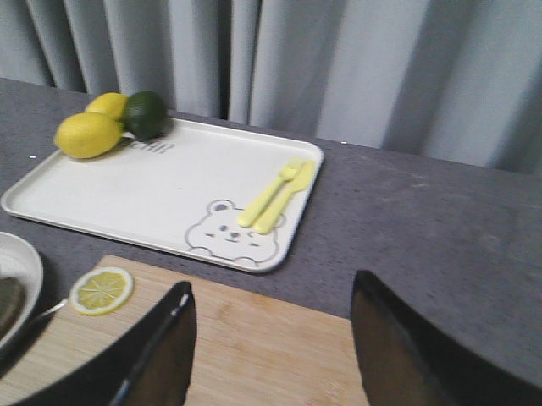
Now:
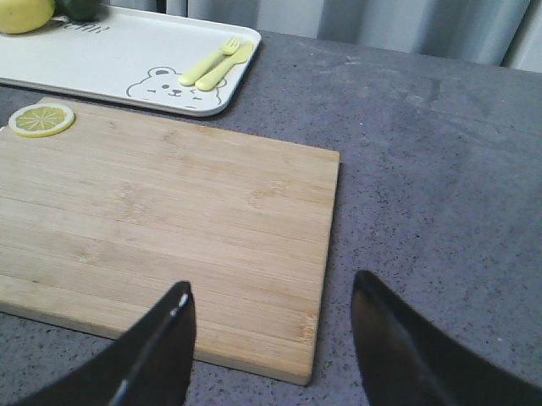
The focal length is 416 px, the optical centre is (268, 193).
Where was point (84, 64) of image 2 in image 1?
[147, 199]
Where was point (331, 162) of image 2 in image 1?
hidden
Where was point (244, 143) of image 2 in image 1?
[300, 322]
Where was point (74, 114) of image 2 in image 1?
[133, 281]
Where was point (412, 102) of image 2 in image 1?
[485, 245]
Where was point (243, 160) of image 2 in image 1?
[298, 349]
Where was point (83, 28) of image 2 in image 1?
[149, 147]
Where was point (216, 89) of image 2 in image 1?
[274, 230]
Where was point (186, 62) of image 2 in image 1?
[245, 190]
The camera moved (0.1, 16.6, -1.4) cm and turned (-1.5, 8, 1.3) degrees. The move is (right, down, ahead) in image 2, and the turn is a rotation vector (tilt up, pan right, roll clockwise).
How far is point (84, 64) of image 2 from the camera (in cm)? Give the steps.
In image 1: (147, 199)
Lens distortion: small
Without the rotation = (147, 199) rotated by (1.5, -8, -1.3) degrees = (81, 192)
Shift in y = 192 - 64 = 128 px
Pixels from centre = 192 - 193 = -1 px
Depth = (focal length × move down - pixels from centre × move ahead) / shift = (416 × 16.6 - (-1) × (-1.4)) / 128 = (6905.6 - 1.4) / 128 = 6904.2 / 128 = 53.9 cm
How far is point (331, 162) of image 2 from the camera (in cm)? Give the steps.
In image 1: hidden, so can't triangulate
Depth ≈ 41.3 cm
